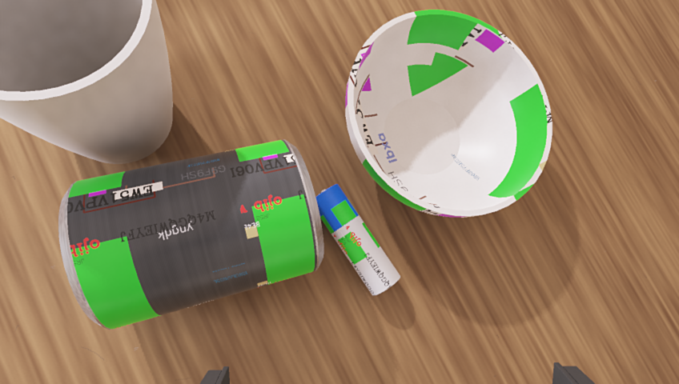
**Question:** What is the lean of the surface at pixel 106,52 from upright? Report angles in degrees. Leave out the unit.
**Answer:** 8

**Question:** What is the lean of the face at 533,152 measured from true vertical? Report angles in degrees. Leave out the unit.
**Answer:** 10

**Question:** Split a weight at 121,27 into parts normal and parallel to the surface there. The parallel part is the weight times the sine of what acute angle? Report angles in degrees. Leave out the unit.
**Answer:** 83

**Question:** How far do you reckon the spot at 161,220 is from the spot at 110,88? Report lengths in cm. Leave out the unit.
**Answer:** 6

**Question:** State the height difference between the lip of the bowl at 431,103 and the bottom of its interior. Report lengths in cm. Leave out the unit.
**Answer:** 5

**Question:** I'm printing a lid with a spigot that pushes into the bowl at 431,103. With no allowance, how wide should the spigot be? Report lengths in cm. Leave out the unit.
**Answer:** 12

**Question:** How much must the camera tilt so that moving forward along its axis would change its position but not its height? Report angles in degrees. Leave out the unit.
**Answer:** 73

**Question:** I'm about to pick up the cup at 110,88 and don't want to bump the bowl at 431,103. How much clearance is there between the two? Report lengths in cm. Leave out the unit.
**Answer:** 9

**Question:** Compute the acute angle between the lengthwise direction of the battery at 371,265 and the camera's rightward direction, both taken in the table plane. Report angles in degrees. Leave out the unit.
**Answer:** 55

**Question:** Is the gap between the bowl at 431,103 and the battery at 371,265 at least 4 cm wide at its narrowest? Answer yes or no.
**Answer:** no

